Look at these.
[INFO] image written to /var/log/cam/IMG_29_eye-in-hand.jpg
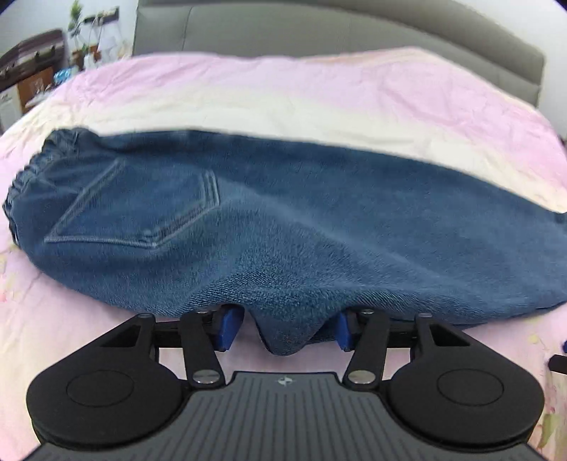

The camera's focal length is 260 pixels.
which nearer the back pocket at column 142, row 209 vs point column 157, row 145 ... The back pocket at column 142, row 209.
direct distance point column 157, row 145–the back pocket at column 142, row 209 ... 4.4 inches.
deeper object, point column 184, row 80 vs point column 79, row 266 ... Point column 184, row 80.
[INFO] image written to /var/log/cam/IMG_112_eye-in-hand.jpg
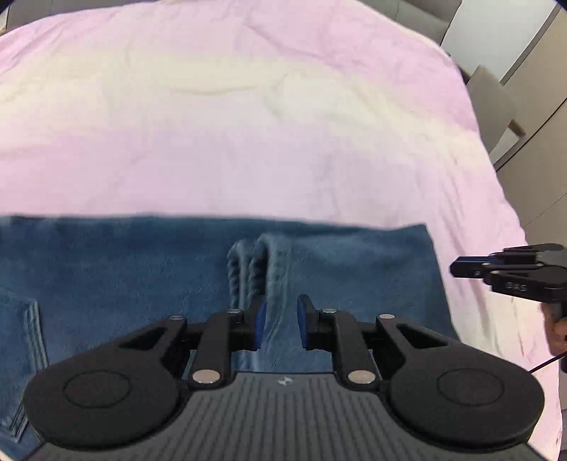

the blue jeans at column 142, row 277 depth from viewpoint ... 7.3 inches.
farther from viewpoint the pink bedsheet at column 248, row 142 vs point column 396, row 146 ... Point column 396, row 146.
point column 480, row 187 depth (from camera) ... 19.2 inches.
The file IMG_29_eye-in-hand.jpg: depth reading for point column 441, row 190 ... 12.8 inches.
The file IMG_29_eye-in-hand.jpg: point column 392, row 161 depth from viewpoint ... 13.3 inches.
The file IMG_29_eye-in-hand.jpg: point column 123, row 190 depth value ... 8.5 inches.
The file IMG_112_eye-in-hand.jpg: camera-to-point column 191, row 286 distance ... 7.8 inches.
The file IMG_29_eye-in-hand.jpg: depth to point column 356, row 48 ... 29.8 inches.
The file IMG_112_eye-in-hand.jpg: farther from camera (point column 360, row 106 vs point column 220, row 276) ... Point column 360, row 106.
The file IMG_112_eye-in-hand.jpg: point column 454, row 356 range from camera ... 2.4 inches.
